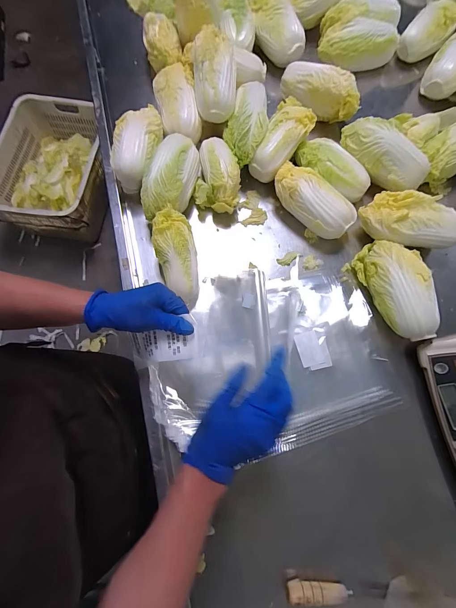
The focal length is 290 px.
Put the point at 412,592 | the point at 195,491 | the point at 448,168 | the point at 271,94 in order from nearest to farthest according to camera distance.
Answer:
the point at 195,491, the point at 412,592, the point at 448,168, the point at 271,94

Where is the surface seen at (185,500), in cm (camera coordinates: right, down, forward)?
(-4.5, 20.8, 30.4)

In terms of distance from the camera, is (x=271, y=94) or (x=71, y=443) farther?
(x=271, y=94)

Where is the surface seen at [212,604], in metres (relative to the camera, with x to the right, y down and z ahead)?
(-0.025, 0.465, 0.444)

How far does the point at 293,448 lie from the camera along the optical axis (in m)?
0.495

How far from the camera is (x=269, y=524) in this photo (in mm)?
475

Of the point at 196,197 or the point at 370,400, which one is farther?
the point at 196,197

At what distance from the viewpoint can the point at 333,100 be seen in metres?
0.651

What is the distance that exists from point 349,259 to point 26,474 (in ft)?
1.992

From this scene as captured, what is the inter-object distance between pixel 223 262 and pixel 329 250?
22.7 centimetres

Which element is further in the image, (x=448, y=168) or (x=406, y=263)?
(x=448, y=168)

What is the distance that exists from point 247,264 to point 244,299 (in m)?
0.090

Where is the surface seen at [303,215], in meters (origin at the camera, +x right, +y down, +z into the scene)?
(0.152, -0.178, 0.575)

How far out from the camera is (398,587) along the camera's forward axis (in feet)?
1.440

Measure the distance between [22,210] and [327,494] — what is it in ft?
4.659

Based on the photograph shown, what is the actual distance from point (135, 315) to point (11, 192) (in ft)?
4.749

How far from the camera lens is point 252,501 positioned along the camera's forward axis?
0.482 m

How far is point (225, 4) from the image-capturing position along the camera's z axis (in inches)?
27.93

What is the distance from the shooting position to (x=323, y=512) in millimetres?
469

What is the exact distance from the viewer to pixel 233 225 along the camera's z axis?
2.074 ft

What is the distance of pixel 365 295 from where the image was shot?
0.582 m

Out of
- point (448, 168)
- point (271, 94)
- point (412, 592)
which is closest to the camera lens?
point (412, 592)

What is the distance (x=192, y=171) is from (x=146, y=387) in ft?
1.395
